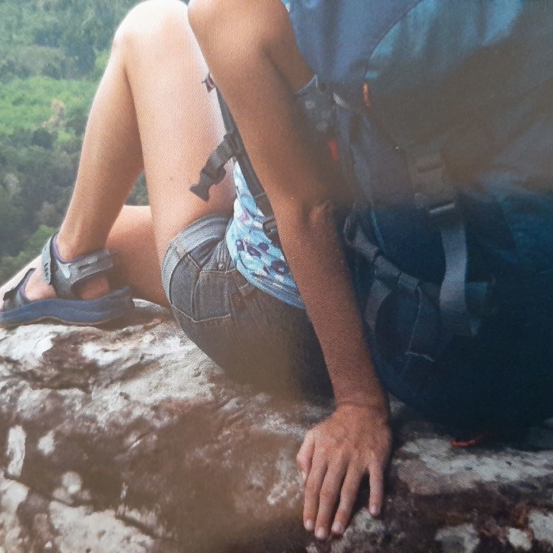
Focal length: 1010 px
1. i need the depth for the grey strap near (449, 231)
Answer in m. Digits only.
1.061
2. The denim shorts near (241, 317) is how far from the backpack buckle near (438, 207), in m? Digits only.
0.379
